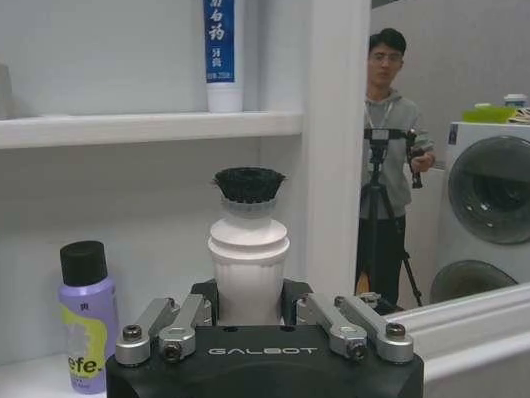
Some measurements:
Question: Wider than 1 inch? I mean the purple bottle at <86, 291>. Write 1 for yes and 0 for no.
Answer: 1

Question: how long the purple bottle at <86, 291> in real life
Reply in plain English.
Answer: Somewhere around 4.8 inches.

